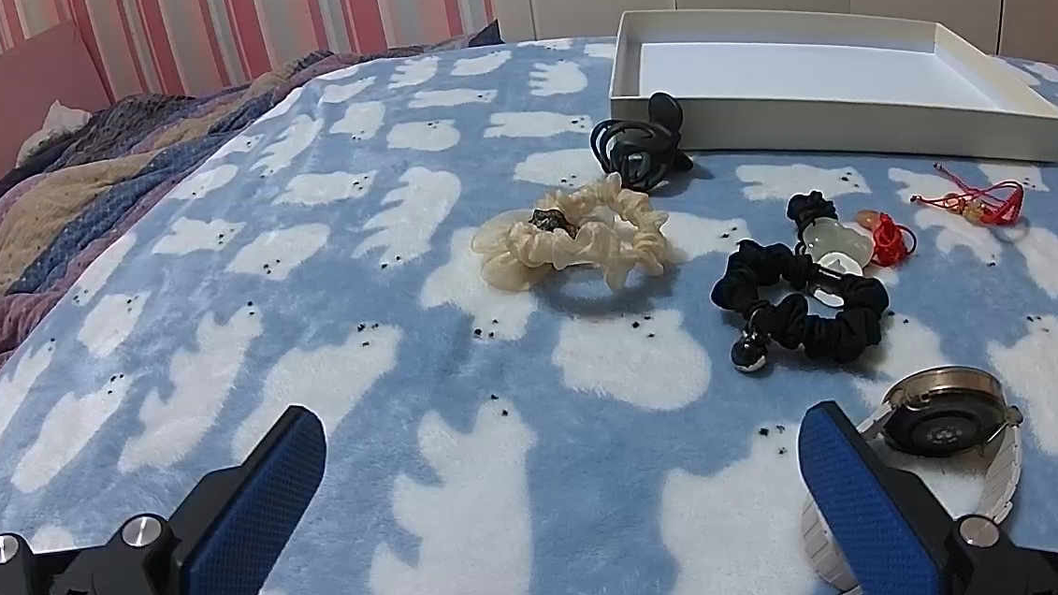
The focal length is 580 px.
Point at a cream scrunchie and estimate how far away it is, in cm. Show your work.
Location: (519, 250)
Endpoints: (481, 270), (667, 217)
Apparent span = √((667 − 481)² + (270 − 217)²) = 193 px
Actual span ≈ 8.5 cm
Distance = focal length × actual span ÷ apparent span = 580 × 8.5 ÷ 193 = 25.5 cm
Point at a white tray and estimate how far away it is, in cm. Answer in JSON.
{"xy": [758, 81], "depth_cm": 42.9}
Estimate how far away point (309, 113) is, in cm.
48.7
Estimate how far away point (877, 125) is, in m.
0.310
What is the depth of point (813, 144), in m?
0.326
